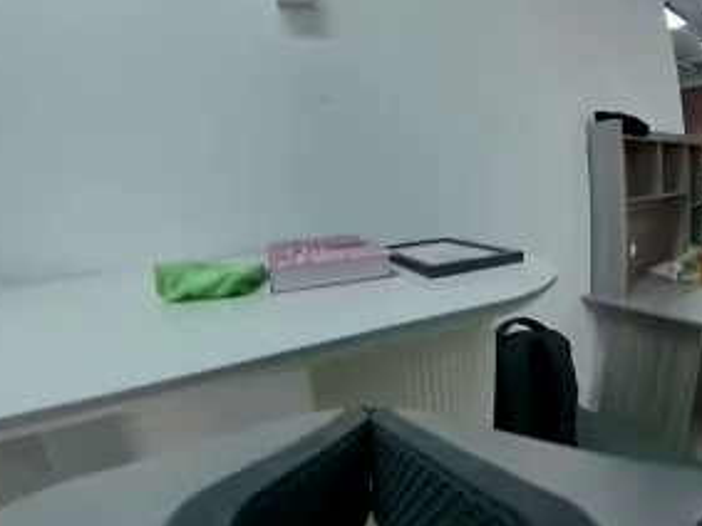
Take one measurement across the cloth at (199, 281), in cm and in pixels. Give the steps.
Real span: about 13.3 cm
Endpoints: (155, 281), (264, 281)
Apparent span = 264 - 155 = 109 px
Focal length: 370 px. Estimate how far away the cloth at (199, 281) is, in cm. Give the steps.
Depth = focal length * real span / apparent span = 370 * 13.3 / 109 = 45.1 cm
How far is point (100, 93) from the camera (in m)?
0.594
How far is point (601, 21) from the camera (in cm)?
113.1
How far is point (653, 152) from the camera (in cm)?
114.5
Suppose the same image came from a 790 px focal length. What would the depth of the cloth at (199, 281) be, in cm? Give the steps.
Depth = focal length * real span / apparent span = 790 * 13.3 / 109 = 96.4 cm
